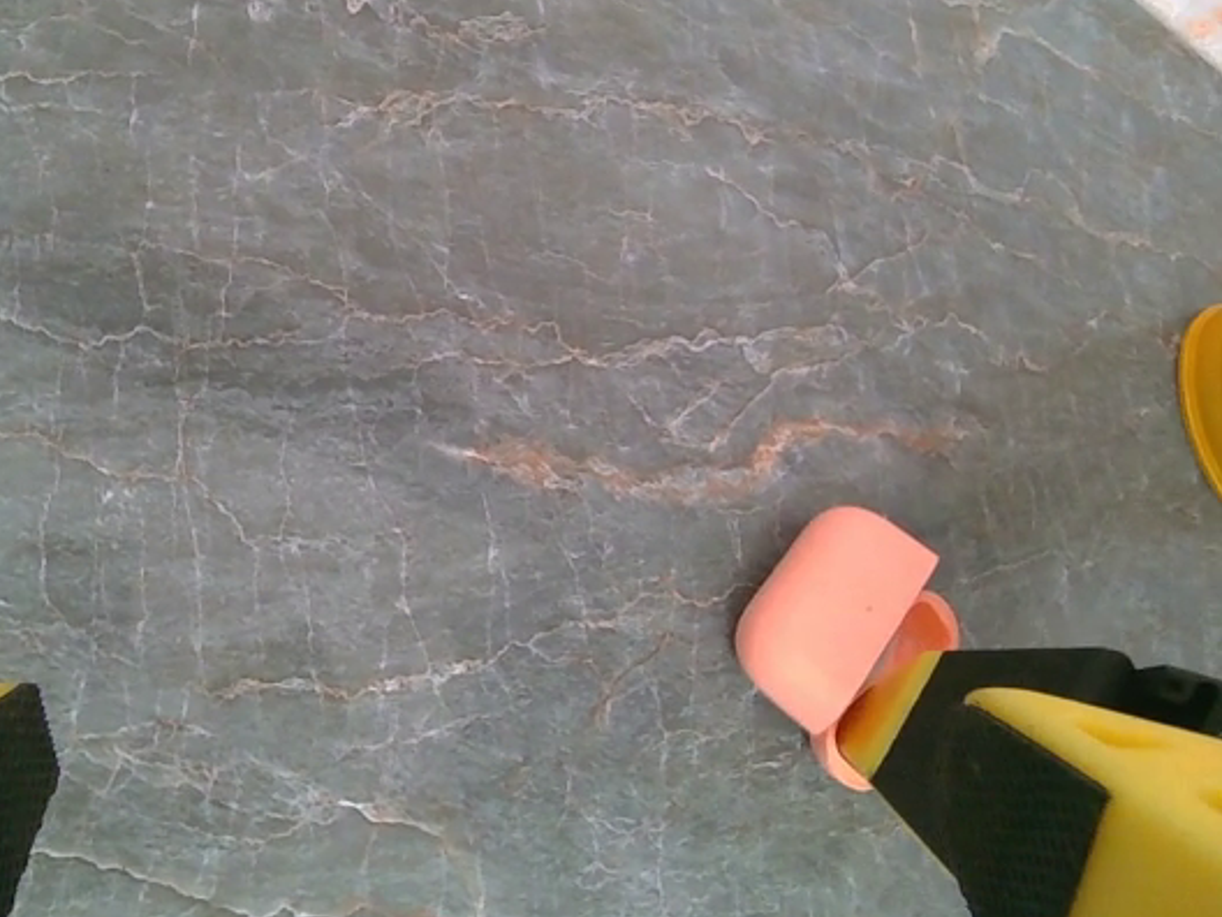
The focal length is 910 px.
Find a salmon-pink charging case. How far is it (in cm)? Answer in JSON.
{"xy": [843, 612], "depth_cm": 22.3}
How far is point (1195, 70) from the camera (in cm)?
40.5
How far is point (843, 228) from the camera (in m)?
0.286
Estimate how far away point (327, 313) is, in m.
0.208
